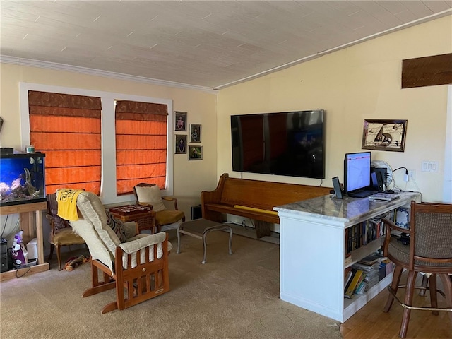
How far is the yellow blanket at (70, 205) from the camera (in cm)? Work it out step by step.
Edge pixels: (70, 188), (70, 221)
Actual size ≈ 27.8 cm
Apparent size = 221 - 188 = 33 px
Focal length ≈ 330 px
Distance from the camera = focal length · actual size / apparent size = 330 · 27.8 / 33 = 278.0 cm
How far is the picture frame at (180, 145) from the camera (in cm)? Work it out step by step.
Edge pixels: (181, 134), (180, 154)
Actual size ≈ 33.6 cm
Apparent size = √((181 - 180)² + (154 - 134)²) = 20 px
Distance from the camera = focal length · actual size / apparent size = 330 · 33.6 / 20 = 554.4 cm
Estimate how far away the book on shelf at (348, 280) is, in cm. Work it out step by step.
Edge pixels: (351, 271), (344, 287)
Actual size ≈ 15.7 cm
Apparent size = √((351 - 344)² + (287 - 271)²) = 17 px
Distance from the camera = focal length · actual size / apparent size = 330 · 15.7 / 17 = 304.8 cm
